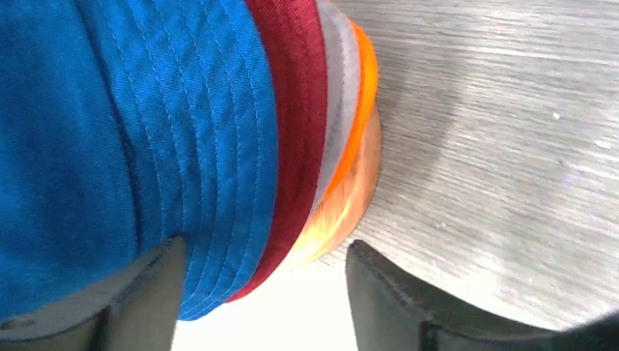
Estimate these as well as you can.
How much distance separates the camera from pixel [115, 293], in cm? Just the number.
8.8

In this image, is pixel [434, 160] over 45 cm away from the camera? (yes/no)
no

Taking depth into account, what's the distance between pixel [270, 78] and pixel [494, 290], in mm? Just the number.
154

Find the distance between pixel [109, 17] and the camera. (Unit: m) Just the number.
0.112

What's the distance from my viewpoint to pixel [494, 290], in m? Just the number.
0.207

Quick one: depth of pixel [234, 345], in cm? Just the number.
31.1

